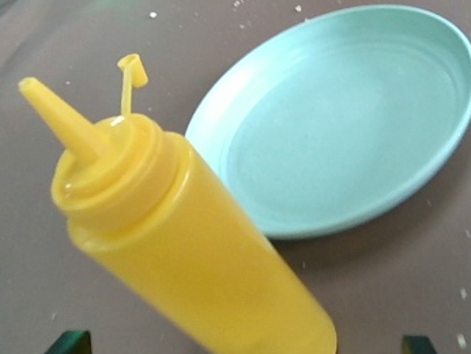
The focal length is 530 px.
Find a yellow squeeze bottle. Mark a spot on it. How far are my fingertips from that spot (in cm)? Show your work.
Where the fingertips would meet: at (251, 346), depth ≈ 16.4 cm
Yellow squeeze bottle: at (142, 200), depth ≈ 14.8 cm
Forward = object depth - fingertip depth = 14.8 - 16.4 = -1.6 cm
Right of the fingertips ≈ -3.0 cm
Down from the fingertips ≈ -4.7 cm
Straight-line distance = √(forward² + right² + down²) = √((-1.6)² + (-3.0)² + (-4.7)²) = 5.8 cm
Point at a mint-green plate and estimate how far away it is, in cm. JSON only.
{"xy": [342, 115], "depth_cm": 35.5}
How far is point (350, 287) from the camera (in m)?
0.27
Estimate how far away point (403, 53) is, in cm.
36.1
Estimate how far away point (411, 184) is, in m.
0.26
